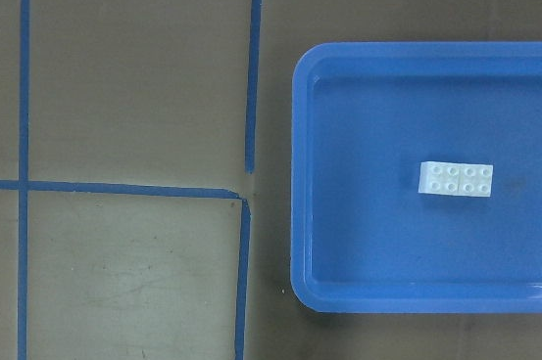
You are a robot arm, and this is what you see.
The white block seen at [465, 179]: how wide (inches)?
1.3
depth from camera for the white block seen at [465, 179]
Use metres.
0.454
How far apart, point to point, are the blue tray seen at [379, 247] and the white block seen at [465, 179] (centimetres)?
10.6
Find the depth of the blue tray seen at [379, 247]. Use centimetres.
48.3
